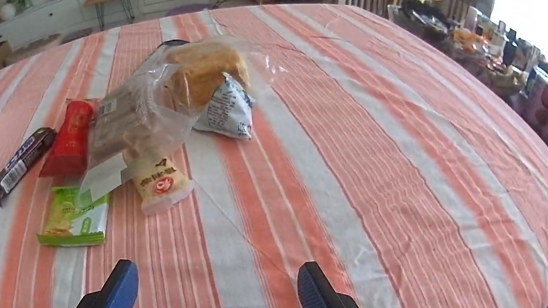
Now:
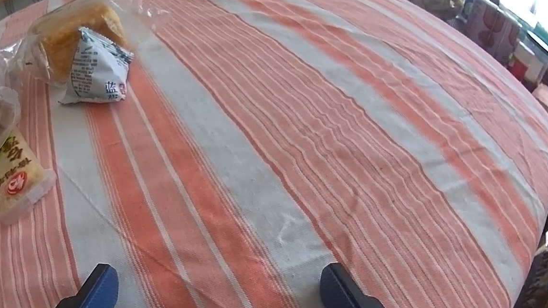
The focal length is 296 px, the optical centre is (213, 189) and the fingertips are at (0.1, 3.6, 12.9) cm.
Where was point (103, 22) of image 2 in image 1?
[235, 68]
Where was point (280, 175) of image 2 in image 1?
[361, 218]
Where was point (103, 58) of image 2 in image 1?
[239, 102]
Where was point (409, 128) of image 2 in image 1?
[455, 198]
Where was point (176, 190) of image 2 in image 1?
[289, 216]
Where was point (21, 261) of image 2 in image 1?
[158, 245]
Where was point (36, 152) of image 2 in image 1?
[174, 163]
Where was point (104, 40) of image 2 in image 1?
[238, 86]
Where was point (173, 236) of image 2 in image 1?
[285, 247]
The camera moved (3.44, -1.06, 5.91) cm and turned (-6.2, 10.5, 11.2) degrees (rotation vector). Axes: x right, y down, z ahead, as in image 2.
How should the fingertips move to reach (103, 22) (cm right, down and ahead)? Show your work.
Match in image 1: (235, 68)
Lens distortion: too large to triangulate
Depth ≈ 19.6 cm
Right of the camera ≈ -8.7 cm
Down from the camera ≈ -13.3 cm
From the fingertips = (right, down, depth) - fingertips = (-8.7, -13.3, 19.6) - (0.1, 3.6, 12.9) = (-8.8, -16.9, 6.7) cm
Would the fingertips close on that exact spot? no
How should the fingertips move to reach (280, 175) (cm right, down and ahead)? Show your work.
Match in image 1: (361, 218)
Lens distortion: too large to triangulate
Depth ≈ 14.7 cm
Right of the camera = (x - centre x) * depth / focal length = (280 - 213) * 14.7 / 296 = 3.3 cm
Down from the camera = (y - centre y) * depth / focal length = (175 - 189) * 14.7 / 296 = -0.7 cm
From the fingertips = (right, down, depth) - fingertips = (3.3, -0.7, 14.7) - (0.1, 3.6, 12.9) = (3.2, -4.3, 1.8) cm
Would the fingertips close on that exact spot? no
